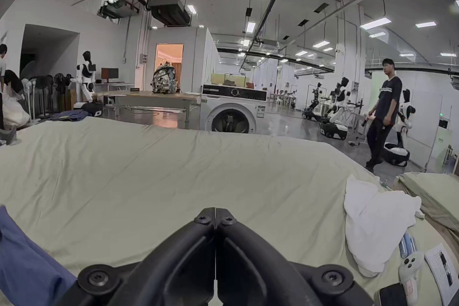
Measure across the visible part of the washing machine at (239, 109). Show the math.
Real size ~ 57.8 cm
Edge pixels: (200, 106), (264, 111)
Size in the image = sqrt((264 - 200)**2 + (111 - 106)**2) = 64 px
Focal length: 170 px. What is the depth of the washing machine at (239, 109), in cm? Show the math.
Distance = focal length * real size / size in the image = 170 * 57.8 / 64 = 153.5 cm
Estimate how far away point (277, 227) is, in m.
0.33
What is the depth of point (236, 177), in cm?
51.6
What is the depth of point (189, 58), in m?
6.02
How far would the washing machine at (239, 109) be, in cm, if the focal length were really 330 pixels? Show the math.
Distance = focal length * real size / size in the image = 330 * 57.8 / 64 = 298.0 cm
